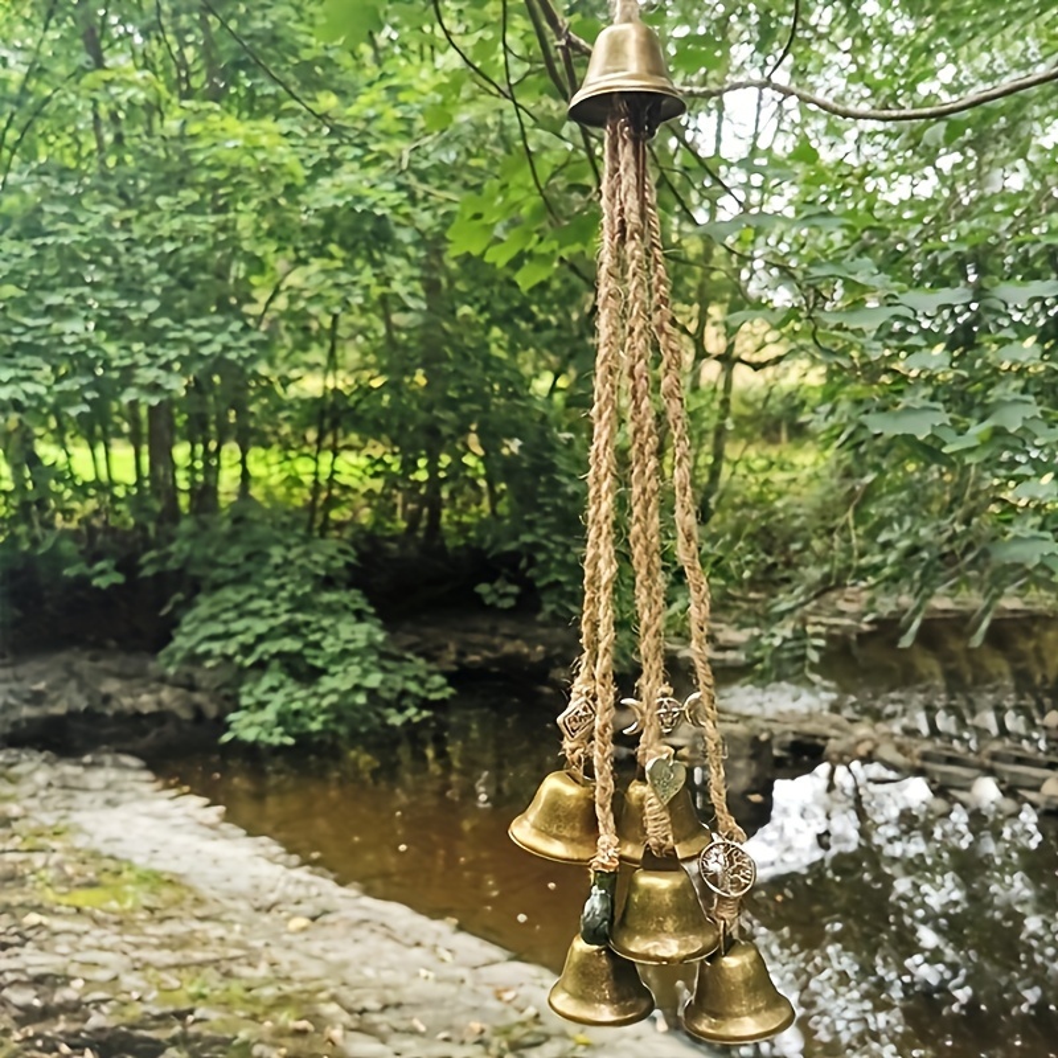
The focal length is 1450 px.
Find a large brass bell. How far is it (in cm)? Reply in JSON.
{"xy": [626, 77], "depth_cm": 51.9}
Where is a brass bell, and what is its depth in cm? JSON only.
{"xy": [735, 999], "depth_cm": 53.1}
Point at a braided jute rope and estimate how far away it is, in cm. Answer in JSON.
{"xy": [603, 499], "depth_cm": 53.3}
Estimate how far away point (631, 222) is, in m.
0.53
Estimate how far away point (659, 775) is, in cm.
52.3
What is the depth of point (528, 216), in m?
0.75
